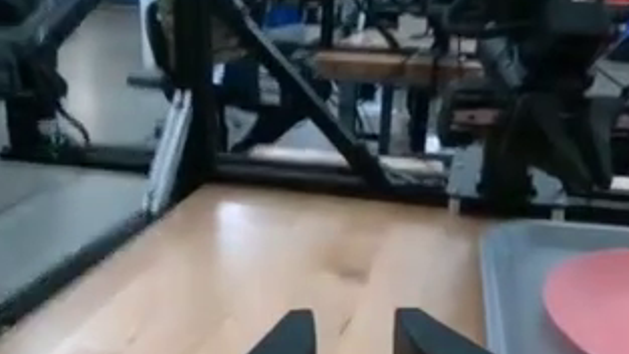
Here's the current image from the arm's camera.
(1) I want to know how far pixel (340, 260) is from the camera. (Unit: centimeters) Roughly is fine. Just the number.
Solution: 56
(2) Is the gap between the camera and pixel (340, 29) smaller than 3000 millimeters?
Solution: Yep.
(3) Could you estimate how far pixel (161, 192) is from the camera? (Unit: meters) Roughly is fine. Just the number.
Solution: 0.69
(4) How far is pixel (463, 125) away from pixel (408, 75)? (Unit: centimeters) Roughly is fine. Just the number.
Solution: 129
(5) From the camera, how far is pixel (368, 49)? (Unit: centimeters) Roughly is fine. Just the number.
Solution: 201
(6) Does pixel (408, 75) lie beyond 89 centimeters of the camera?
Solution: Yep.
